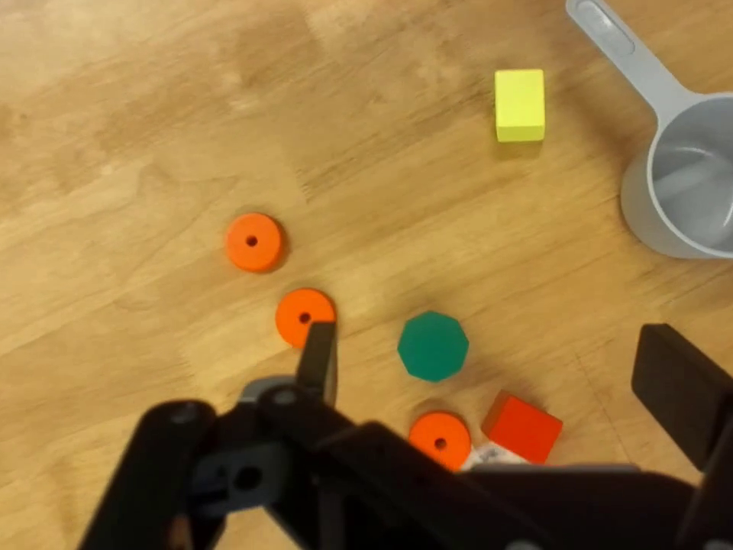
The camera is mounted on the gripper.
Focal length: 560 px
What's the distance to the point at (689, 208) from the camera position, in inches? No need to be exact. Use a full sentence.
The depth at the point at (689, 208) is 13 in.

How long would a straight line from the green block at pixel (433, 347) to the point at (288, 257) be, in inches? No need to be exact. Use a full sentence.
In the real scene, the green block at pixel (433, 347) and the point at (288, 257) are separated by 4 in, point to point.

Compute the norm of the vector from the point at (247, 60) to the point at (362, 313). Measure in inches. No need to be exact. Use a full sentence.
The vector from the point at (247, 60) to the point at (362, 313) has a length of 7 in.

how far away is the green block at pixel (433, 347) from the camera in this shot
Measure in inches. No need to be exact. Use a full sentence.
Measured from the camera, the green block at pixel (433, 347) is 12 in away.

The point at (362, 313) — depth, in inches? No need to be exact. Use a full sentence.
The distance between the camera and the point at (362, 313) comes out to 14 in.

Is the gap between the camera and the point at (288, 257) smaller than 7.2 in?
no

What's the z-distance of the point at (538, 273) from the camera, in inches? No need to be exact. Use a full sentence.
The distance between the lens and the point at (538, 273) is 13 in.

